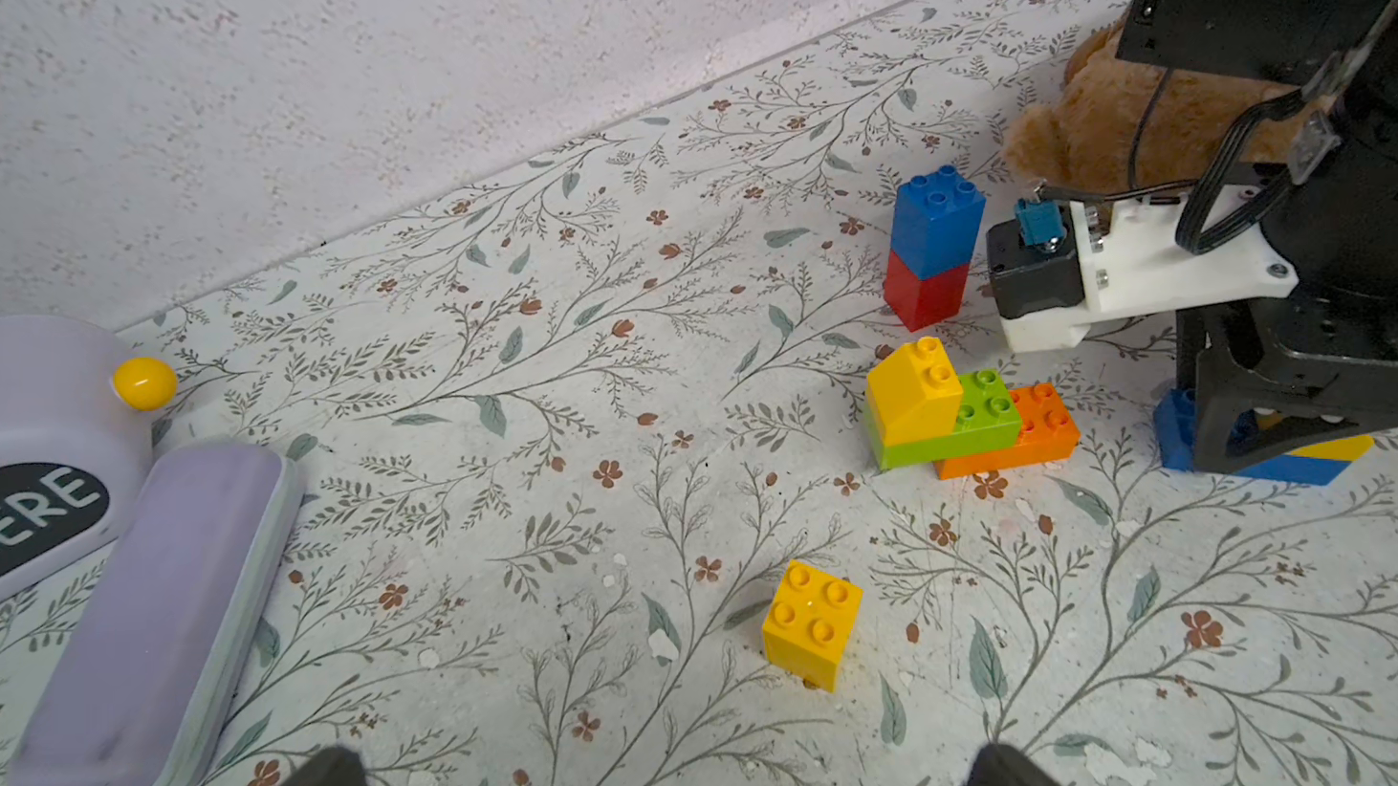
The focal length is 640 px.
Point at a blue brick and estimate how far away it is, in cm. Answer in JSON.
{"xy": [940, 199], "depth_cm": 32.5}
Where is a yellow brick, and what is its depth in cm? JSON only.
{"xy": [819, 601], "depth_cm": 26.0}
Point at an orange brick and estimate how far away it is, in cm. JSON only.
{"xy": [1048, 430], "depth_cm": 30.3}
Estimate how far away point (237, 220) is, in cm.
51.8
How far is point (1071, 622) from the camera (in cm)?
27.4
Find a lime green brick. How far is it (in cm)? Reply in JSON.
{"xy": [985, 418], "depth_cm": 29.2}
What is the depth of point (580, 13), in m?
0.53
